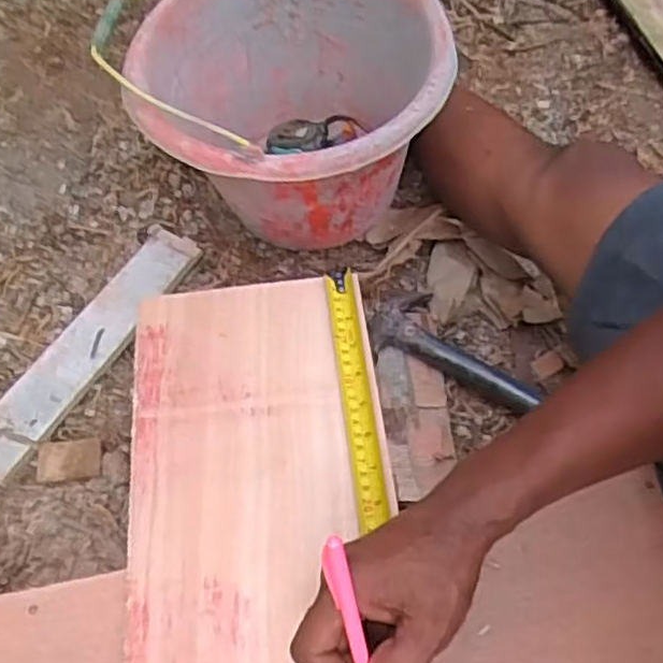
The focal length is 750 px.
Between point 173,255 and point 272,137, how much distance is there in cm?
18.1

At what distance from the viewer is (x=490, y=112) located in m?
0.762

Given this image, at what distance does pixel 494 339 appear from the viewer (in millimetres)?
768

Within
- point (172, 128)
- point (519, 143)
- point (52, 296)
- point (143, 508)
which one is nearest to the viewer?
point (143, 508)

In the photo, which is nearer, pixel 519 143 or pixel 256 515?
pixel 256 515

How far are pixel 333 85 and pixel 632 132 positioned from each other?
368 millimetres

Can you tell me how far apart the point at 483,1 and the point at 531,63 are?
0.161 metres

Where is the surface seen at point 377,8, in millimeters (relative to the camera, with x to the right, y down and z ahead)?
(49, -344, 788)

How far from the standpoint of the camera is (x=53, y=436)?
0.729 meters

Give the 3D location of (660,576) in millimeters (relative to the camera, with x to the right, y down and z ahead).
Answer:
(218, 162, 499)

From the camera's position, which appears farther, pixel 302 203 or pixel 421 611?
pixel 302 203

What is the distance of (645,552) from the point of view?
19.95 inches

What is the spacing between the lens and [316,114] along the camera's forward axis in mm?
910

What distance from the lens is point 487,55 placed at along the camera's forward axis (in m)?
0.993

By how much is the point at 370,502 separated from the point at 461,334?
0.953 ft

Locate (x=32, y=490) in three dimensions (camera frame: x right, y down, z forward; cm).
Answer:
(-27.5, 14.6, 70.1)

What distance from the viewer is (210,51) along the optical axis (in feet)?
2.724

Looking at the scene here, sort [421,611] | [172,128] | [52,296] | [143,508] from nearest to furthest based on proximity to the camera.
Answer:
1. [421,611]
2. [143,508]
3. [172,128]
4. [52,296]

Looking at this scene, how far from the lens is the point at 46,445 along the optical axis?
2.343 ft

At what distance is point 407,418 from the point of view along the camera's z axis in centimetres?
71.1

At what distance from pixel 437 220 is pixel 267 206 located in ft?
0.581

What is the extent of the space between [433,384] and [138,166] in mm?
453

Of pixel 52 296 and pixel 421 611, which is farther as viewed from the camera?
pixel 52 296
